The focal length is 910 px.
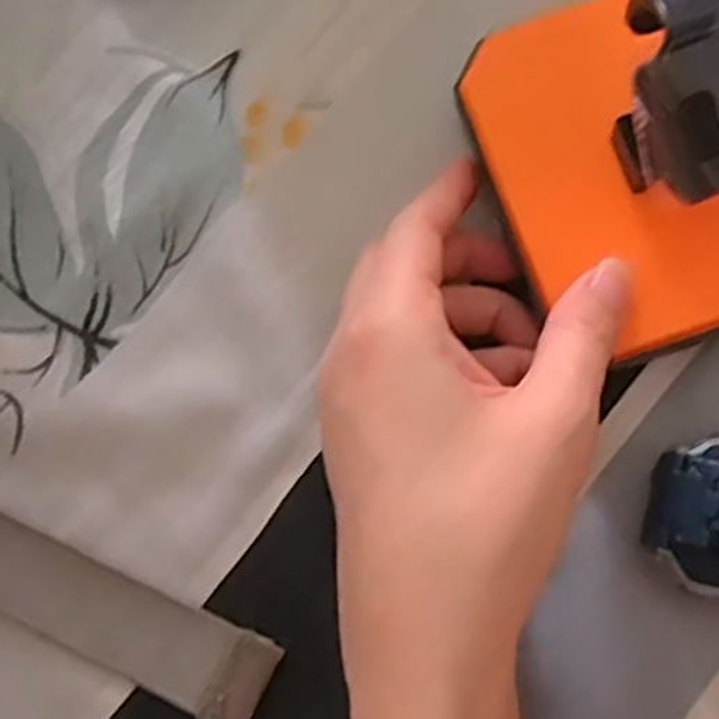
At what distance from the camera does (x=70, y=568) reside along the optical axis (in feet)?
0.86

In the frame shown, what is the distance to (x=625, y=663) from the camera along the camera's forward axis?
0.24 meters

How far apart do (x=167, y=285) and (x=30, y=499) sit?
72 millimetres

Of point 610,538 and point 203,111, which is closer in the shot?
point 610,538

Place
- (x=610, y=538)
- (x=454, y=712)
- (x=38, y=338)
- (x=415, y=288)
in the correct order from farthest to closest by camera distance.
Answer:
(x=38, y=338) > (x=610, y=538) > (x=415, y=288) > (x=454, y=712)

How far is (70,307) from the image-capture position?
28.1 cm

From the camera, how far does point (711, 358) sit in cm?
25.8

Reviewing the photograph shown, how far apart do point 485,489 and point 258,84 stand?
6.31 inches

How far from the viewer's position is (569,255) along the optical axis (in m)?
0.25

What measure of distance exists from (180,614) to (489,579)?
10.3 cm

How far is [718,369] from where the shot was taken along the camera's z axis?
0.26 meters

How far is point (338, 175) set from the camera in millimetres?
282

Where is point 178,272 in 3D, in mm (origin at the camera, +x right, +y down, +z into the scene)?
(-53, -26, 278)

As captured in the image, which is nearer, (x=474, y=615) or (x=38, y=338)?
(x=474, y=615)

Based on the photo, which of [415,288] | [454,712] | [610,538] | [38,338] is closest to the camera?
[454,712]

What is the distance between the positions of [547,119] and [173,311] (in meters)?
0.12

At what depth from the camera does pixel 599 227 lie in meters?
0.25

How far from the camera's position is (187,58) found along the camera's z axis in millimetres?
295

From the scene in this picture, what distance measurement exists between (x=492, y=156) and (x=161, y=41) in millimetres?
115

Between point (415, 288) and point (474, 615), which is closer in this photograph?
point (474, 615)

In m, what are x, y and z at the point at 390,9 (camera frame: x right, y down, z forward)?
(0.010, -0.111, 0.290)

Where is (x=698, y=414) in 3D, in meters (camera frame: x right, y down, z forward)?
(0.098, 0.016, 0.256)

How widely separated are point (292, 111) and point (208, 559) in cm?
13.8
